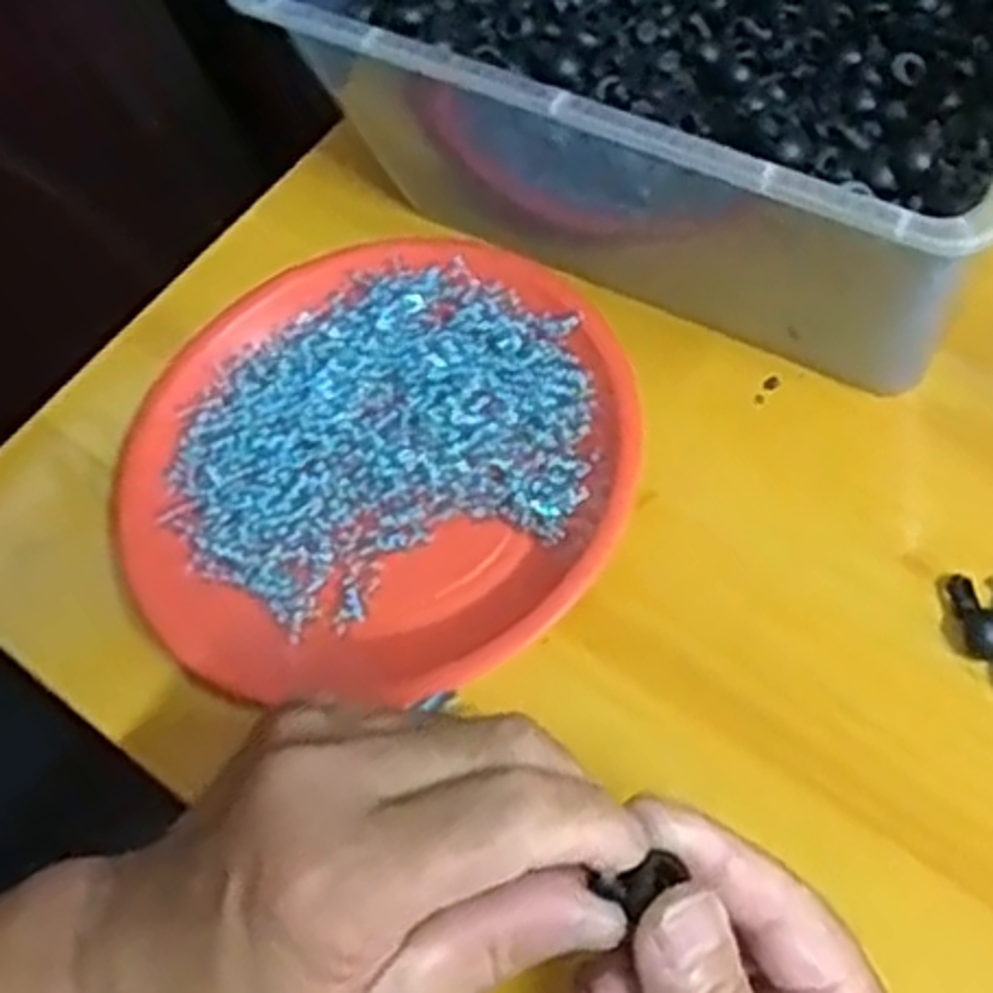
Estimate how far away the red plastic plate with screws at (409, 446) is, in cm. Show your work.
Opposite edges: (115, 472), (641, 472)
True size: about 20.3 cm
Size in pixels = 641 - 115 = 526 px
Focal length: about 1300 px
Depth = focal length * true size / size in pixels = 1300 * 20.3 / 526 = 50.2 cm
